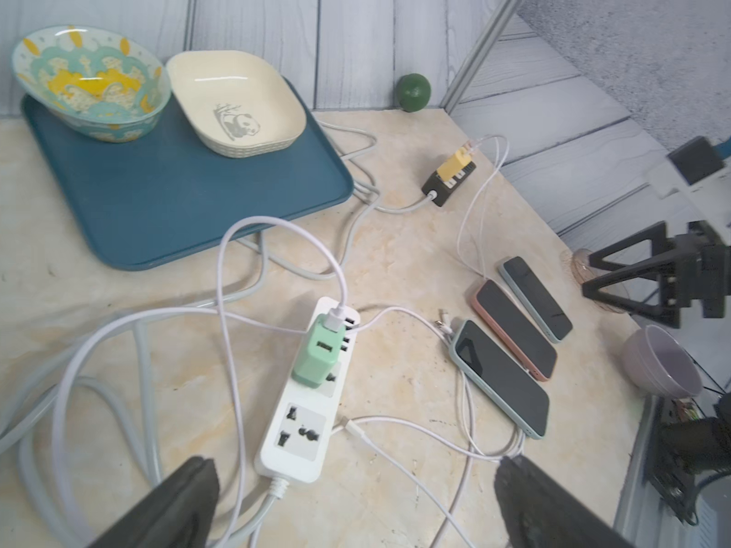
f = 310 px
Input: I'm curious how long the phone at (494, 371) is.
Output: 14.9 centimetres
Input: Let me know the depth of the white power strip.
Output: 22.9 centimetres
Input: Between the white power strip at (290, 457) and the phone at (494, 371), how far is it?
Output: 27.1 centimetres
